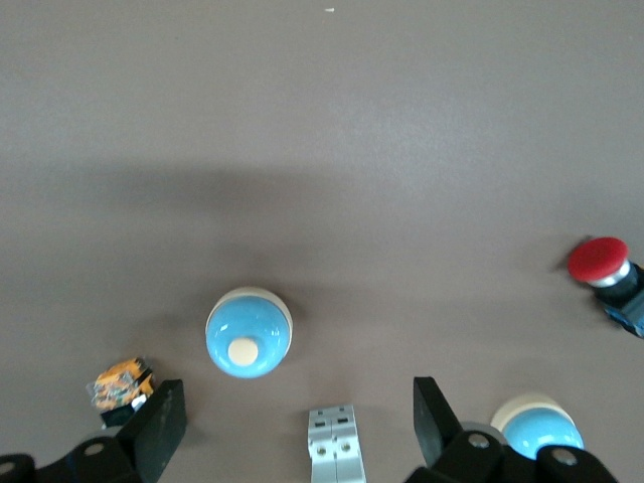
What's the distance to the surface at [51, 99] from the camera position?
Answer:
Roughly 264 mm.
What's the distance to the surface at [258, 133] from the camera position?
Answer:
Roughly 270 mm.
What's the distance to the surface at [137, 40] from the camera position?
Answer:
Roughly 258 mm.
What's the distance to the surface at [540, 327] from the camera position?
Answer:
Roughly 300 mm.
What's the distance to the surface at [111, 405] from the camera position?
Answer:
Roughly 278 mm.
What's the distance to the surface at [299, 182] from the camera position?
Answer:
Roughly 276 mm.
